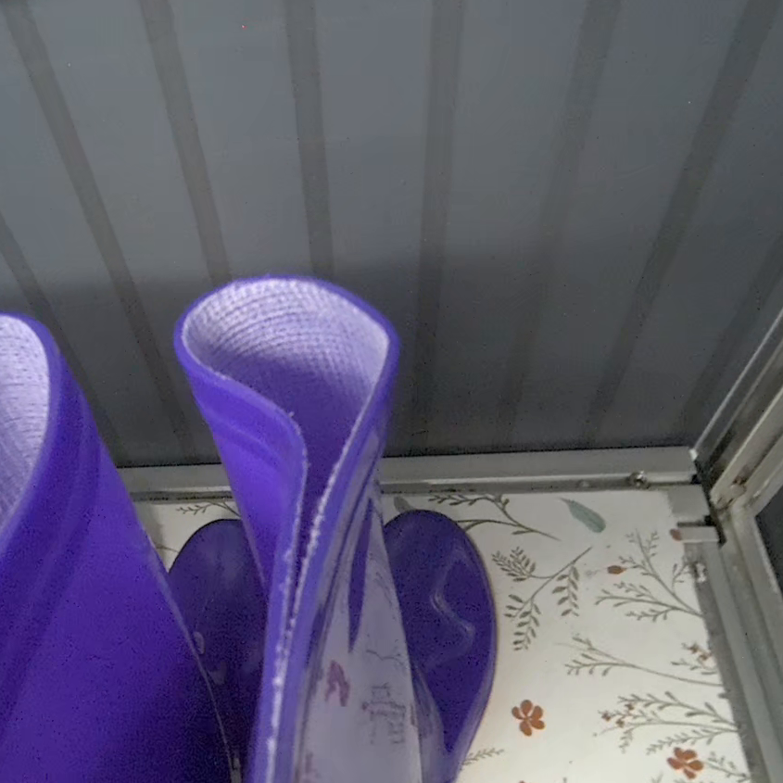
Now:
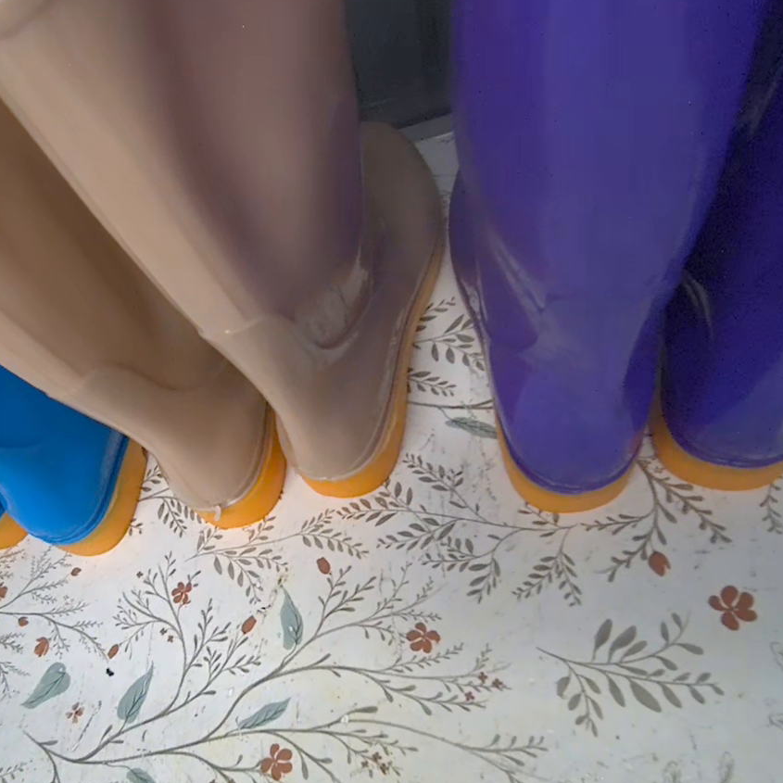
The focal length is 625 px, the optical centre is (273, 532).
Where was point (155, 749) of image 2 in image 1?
out of view
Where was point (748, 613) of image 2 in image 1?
out of view
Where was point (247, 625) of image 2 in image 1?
out of view
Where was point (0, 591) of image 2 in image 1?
out of view
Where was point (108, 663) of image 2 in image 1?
out of view
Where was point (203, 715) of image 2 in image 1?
out of view
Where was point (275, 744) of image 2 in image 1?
out of view
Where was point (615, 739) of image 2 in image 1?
out of view
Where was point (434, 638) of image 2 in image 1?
out of view
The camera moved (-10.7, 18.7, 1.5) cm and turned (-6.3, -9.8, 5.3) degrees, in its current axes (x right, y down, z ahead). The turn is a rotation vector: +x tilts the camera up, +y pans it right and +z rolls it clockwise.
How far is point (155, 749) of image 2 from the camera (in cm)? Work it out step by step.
Match in image 1: out of view, so can't triangulate
Estimated depth ≈ 32.8 cm
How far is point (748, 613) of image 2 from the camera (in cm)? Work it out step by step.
Match in image 1: out of view, so can't triangulate
Estimated depth ≈ 25.8 cm
